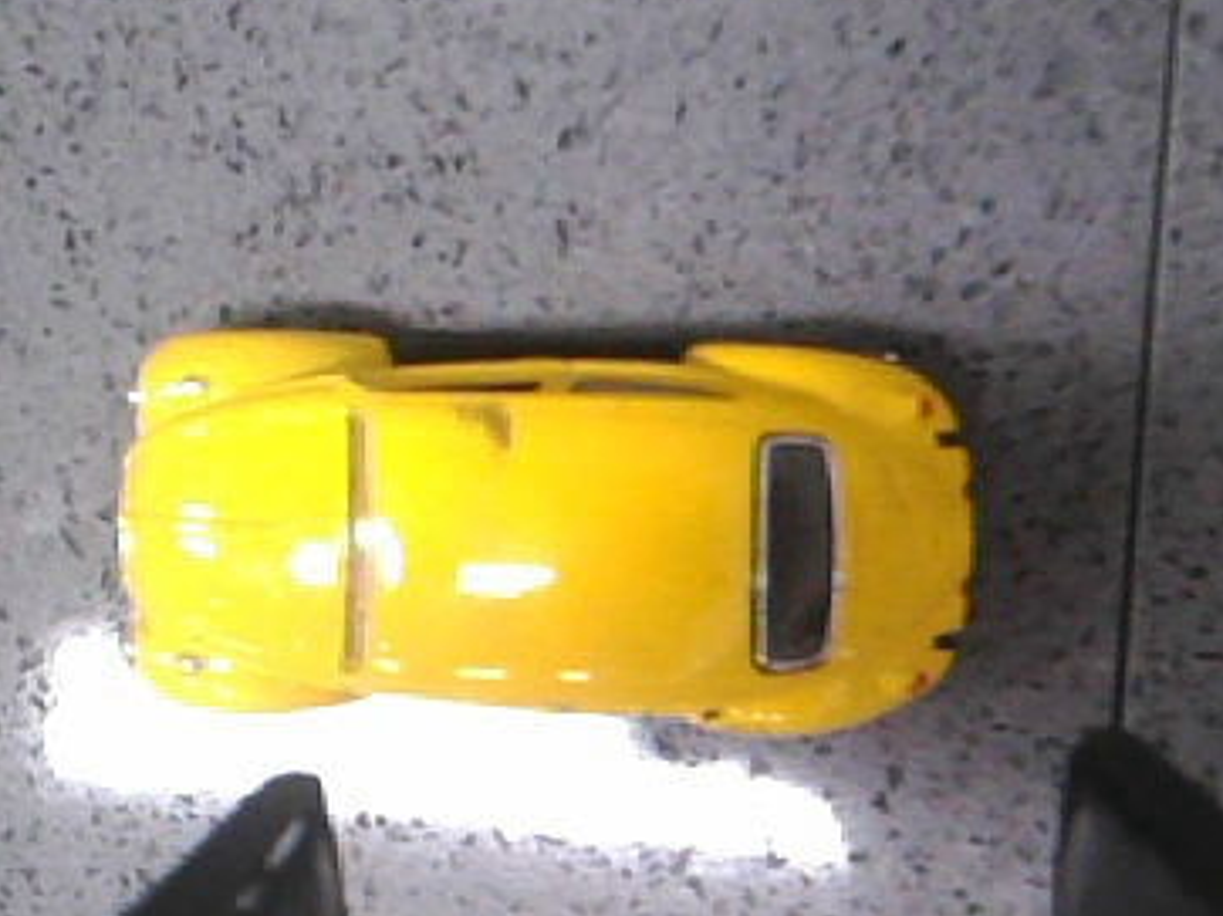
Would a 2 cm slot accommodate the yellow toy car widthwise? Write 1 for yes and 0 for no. 0
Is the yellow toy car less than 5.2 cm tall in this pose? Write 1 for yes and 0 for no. 1
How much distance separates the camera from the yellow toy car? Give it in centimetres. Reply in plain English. 18.4 cm from the camera.
